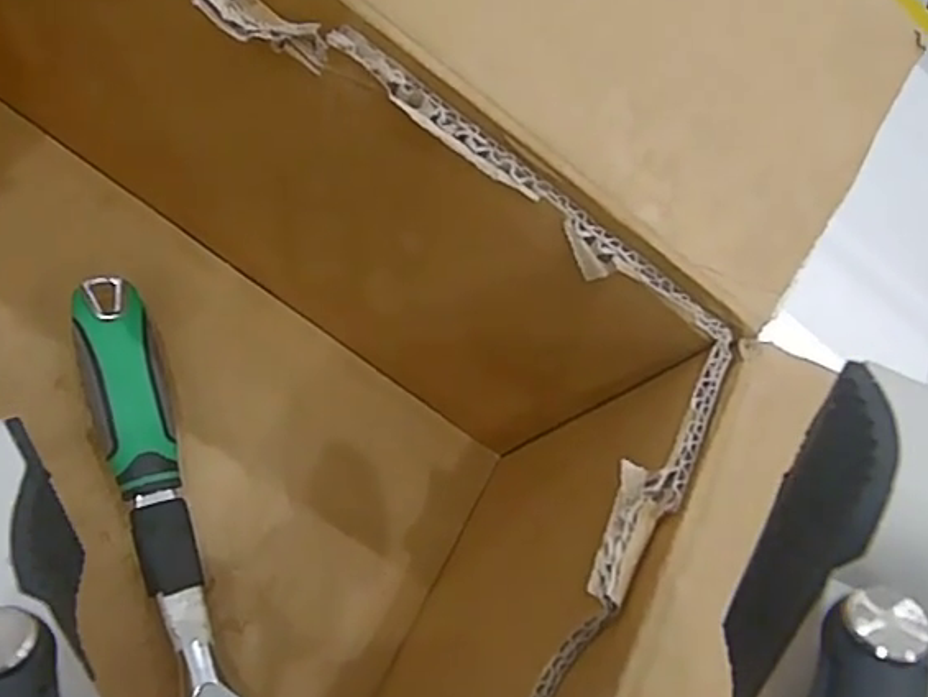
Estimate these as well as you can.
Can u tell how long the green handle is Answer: 0.083 m
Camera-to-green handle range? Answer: 0.288 m
